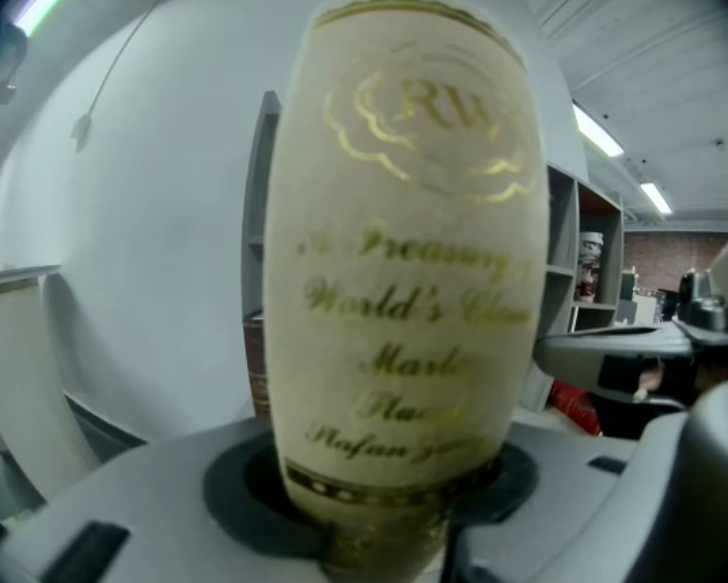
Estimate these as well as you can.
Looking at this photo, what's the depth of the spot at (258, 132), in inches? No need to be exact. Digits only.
10

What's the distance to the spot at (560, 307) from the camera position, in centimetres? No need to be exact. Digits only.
33

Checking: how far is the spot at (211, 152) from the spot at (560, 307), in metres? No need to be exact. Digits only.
0.85

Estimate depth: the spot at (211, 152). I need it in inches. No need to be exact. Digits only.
15

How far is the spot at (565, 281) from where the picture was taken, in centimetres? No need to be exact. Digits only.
32

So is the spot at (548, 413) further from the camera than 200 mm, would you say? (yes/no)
Yes.

